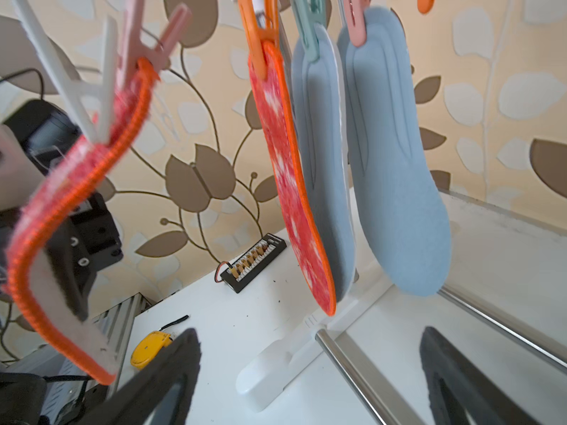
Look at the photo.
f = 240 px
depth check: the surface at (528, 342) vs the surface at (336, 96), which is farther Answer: The surface at (528, 342)
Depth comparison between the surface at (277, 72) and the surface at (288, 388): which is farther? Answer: The surface at (288, 388)
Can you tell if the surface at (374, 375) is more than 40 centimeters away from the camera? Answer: No
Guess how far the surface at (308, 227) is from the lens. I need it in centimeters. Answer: 18.4 centimeters
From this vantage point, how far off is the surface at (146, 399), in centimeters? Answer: 7.4 centimeters
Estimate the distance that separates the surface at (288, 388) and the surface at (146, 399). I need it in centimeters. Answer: 29.7 centimeters
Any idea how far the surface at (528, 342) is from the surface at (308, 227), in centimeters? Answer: 28.2 centimeters
